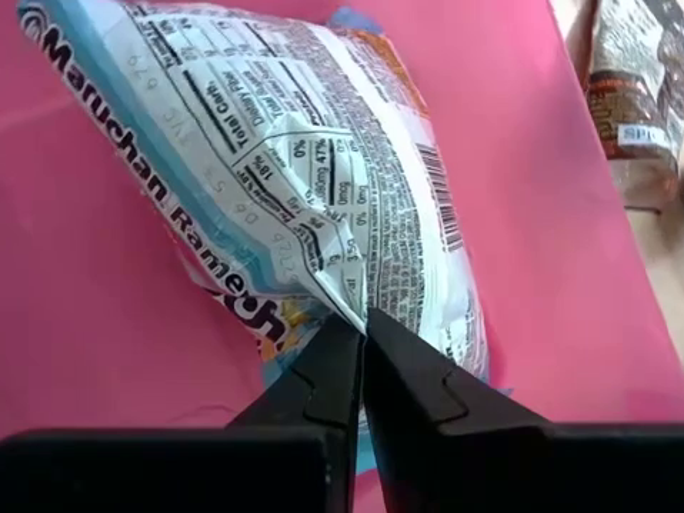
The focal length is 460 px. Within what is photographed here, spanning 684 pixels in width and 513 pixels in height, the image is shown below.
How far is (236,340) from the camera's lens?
158 millimetres

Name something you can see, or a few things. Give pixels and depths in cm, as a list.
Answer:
- ramen packet (283,172): 9.2 cm

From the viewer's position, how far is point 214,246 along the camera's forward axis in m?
0.097

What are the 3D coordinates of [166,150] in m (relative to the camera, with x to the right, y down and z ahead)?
(-0.036, -0.021, 0.093)

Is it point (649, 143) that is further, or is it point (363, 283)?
point (649, 143)

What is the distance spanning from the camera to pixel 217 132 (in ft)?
0.302

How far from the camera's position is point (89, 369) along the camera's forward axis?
5.55 inches

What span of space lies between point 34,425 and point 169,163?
9.9cm

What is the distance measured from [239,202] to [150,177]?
2.0cm

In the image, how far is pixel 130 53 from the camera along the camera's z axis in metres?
0.091

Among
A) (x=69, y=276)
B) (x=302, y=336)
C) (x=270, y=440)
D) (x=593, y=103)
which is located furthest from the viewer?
(x=593, y=103)

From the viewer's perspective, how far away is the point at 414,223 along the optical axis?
4.39 inches

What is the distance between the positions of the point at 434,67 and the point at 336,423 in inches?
6.76

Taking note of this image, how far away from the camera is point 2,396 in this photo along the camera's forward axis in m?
0.132

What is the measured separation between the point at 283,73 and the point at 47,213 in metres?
0.089

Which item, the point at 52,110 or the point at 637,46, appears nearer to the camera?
the point at 52,110

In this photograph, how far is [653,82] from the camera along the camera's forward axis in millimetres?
218

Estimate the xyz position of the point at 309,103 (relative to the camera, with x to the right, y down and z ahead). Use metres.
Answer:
(-0.007, -0.033, 0.100)
